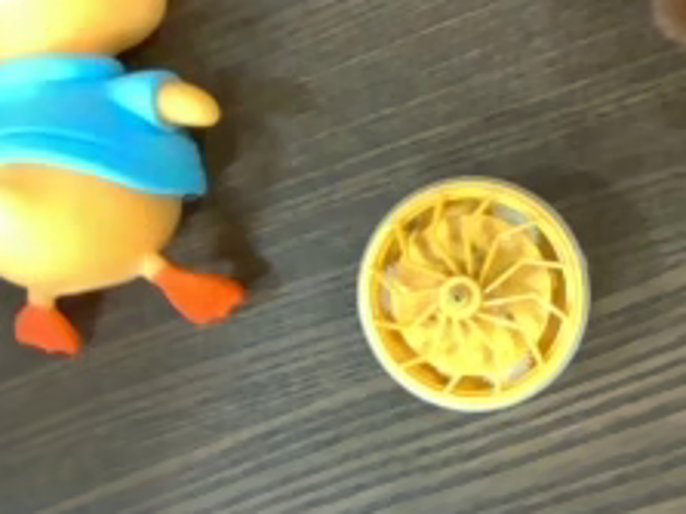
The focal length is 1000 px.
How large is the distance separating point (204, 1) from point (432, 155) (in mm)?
72

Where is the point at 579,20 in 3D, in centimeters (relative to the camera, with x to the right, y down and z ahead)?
(5.6, -5.6, 23.0)

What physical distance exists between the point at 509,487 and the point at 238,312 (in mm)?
80

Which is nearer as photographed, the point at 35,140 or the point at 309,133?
the point at 35,140

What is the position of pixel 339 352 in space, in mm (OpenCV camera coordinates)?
(0, 23, 249)

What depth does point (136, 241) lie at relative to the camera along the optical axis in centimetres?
23.3

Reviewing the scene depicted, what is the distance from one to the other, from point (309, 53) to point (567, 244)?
0.085 meters

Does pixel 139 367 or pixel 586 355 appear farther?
pixel 139 367

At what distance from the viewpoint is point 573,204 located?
9.09 inches

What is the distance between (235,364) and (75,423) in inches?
1.84

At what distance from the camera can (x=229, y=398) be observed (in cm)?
25.8

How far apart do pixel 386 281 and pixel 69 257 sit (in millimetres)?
69

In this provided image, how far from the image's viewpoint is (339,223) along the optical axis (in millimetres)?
248

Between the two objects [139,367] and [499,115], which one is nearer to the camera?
[499,115]

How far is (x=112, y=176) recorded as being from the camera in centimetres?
22.5

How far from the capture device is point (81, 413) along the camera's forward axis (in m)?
0.270

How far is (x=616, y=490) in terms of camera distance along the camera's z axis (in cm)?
22.9

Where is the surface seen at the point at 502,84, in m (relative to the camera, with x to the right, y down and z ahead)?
(0.039, -0.041, 0.236)

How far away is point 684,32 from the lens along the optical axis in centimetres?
21.5

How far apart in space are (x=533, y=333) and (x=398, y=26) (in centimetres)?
8.4

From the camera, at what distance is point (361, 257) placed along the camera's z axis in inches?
9.72
